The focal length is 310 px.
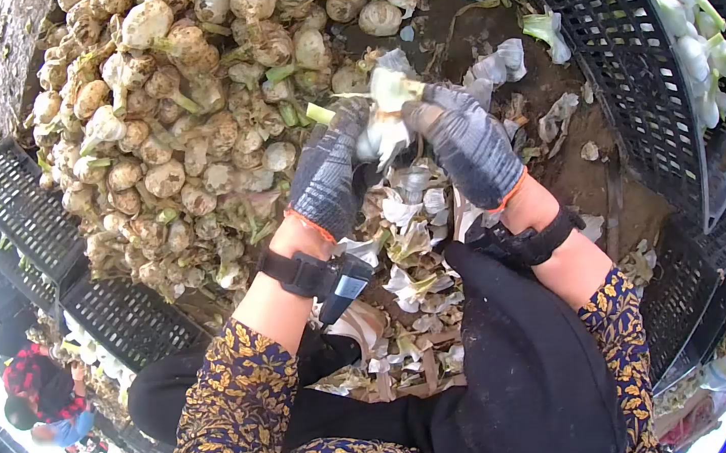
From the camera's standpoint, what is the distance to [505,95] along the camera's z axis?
38.2 cm

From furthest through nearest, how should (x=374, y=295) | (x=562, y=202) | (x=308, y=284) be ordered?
(x=374, y=295), (x=562, y=202), (x=308, y=284)

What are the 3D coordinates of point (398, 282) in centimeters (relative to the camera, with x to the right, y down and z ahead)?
(6.4, 10.0, 54.7)

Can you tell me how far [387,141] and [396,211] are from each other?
0.188m

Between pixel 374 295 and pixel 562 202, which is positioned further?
pixel 374 295

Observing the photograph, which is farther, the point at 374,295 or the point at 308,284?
the point at 374,295

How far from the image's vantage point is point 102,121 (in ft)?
0.827

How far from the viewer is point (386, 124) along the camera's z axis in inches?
9.90

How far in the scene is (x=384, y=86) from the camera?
241mm

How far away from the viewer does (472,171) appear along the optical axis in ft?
0.705

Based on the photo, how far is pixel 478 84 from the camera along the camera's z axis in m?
0.357

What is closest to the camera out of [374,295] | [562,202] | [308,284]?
[308,284]

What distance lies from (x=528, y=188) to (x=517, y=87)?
0.245 metres

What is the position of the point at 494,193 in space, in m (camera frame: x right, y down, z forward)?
(0.101, -0.023, 0.221)

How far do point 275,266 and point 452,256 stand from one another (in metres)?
0.175

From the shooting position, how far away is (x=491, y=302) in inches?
9.76

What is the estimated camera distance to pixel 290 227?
0.859 ft

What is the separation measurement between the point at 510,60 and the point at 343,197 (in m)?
0.311

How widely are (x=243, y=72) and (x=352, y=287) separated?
0.943ft

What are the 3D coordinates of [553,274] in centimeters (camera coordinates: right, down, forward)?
(16.0, 4.3, 22.3)

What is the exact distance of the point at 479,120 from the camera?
0.211 metres

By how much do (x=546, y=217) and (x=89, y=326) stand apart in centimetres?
79.2
